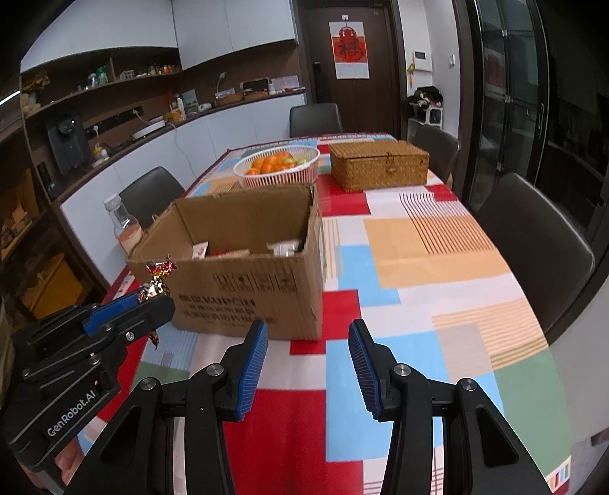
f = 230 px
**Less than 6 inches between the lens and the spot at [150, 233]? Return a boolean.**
False

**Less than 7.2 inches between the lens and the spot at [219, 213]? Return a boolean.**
False

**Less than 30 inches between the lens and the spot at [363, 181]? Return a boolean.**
True

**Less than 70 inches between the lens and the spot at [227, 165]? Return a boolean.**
True

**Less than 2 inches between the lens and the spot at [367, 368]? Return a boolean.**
False

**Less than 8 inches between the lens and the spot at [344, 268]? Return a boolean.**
False

